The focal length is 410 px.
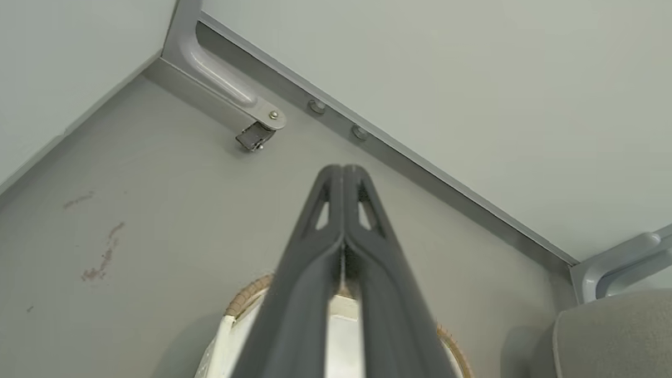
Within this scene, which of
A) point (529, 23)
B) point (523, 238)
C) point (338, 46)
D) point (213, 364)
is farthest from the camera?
point (523, 238)

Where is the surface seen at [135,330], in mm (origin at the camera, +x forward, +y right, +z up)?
(454, -220, -155)

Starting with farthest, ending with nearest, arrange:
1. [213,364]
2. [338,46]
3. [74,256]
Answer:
[338,46] → [74,256] → [213,364]

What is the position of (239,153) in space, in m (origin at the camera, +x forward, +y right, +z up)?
(0.652, -0.155, 0.058)

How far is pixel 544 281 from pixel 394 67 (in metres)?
0.606

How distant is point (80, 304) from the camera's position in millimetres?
437

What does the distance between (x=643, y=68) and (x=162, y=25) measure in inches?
26.55

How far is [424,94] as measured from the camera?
2.217 ft

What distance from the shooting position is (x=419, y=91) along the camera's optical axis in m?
0.675

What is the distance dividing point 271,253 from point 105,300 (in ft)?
0.706

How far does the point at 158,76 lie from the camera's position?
2.088 ft

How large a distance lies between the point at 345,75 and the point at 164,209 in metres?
0.360

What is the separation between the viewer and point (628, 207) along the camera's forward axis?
755 mm

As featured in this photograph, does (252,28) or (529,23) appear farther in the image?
(252,28)

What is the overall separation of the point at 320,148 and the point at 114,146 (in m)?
0.346

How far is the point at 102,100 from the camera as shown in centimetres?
47.8

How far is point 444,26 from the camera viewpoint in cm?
58.8

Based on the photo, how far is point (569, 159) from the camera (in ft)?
2.325

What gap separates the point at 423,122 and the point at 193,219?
417 millimetres

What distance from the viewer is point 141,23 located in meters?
0.445

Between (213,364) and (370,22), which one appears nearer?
(213,364)

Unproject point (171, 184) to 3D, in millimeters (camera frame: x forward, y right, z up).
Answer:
(561, -227, 6)

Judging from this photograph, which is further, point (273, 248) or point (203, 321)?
point (273, 248)
